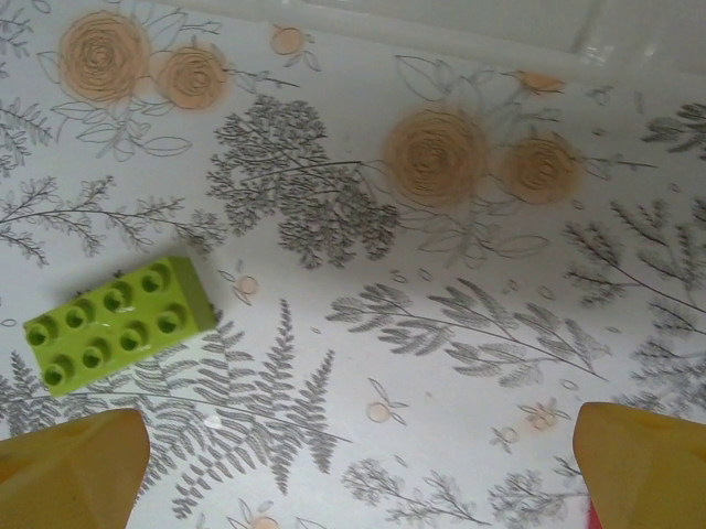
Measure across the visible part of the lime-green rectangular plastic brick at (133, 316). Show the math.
True span ≈ 6.7 cm
Opposite edges: (38, 361), (202, 285)
Span in pixels = √((202 − 38)² + (361 − 285)²) = 181 px
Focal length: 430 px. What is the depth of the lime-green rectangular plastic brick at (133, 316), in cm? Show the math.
Depth = focal length × true span ÷ span in pixels = 430 × 6.7 ÷ 181 = 15.9 cm
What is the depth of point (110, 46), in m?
0.183
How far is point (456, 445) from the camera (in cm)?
17.0
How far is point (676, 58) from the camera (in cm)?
16.6
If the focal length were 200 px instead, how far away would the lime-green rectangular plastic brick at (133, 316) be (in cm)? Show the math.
Depth = focal length × true span ÷ span in pixels = 200 × 6.7 ÷ 181 = 7.4 cm
